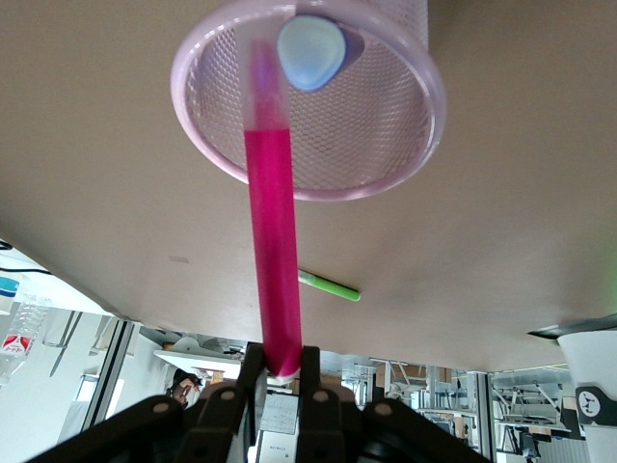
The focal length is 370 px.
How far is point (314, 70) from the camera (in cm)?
9.1
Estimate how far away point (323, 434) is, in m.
0.094
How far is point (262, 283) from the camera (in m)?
0.126
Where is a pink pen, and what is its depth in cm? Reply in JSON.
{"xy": [262, 79], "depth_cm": 9.3}
